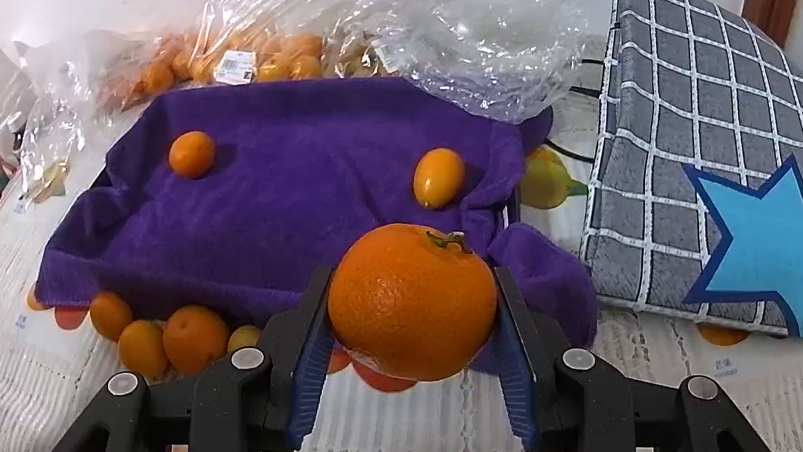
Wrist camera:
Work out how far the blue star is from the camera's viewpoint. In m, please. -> about 0.195 metres
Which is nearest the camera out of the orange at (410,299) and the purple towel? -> the orange
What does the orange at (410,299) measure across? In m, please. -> about 0.040 metres
